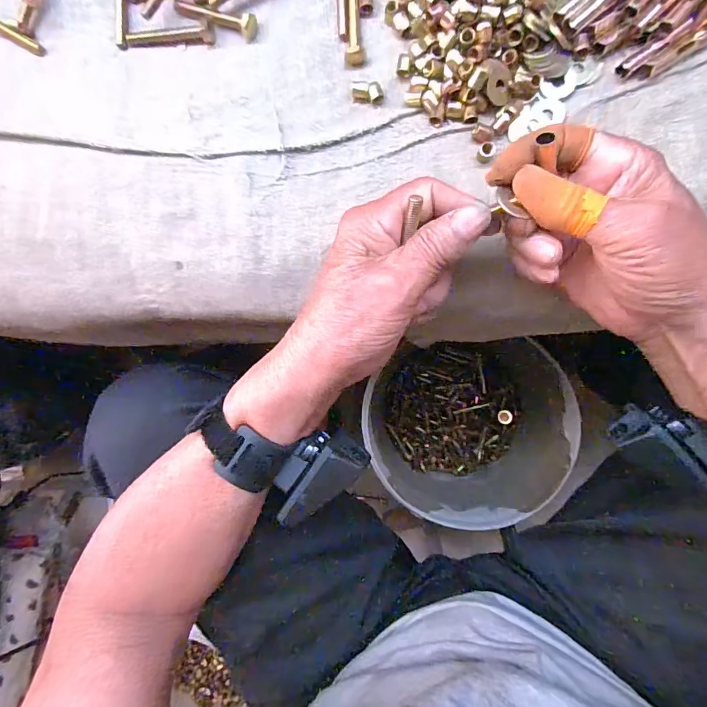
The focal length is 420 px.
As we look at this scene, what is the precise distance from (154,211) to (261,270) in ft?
0.277

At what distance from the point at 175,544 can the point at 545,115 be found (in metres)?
0.347

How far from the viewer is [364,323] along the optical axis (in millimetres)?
212

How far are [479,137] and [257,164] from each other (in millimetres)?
150

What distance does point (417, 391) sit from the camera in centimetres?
70.9

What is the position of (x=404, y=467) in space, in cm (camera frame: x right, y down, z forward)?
(8.6, 19.0, 71.9)

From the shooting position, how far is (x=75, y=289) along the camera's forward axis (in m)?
0.297

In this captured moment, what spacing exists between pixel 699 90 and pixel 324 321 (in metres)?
0.268

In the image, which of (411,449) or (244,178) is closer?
(244,178)

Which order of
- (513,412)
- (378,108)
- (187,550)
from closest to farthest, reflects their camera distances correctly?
(187,550)
(378,108)
(513,412)

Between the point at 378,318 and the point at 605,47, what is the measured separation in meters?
0.230

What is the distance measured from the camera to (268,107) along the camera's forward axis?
28.7cm

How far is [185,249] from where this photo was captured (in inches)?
11.32

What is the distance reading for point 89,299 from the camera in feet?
0.987

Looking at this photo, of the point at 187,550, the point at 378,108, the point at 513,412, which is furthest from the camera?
the point at 513,412

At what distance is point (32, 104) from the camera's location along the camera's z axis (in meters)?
0.303

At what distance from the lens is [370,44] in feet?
0.919

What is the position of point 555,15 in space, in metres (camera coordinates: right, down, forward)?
(0.127, -0.212, 0.258)

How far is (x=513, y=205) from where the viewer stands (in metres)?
0.205

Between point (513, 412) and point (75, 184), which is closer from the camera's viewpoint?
point (75, 184)

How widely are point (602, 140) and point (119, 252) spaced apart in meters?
0.297

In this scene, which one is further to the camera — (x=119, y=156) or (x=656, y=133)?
(x=119, y=156)

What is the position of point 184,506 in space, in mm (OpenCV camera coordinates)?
(-98, 88, 249)
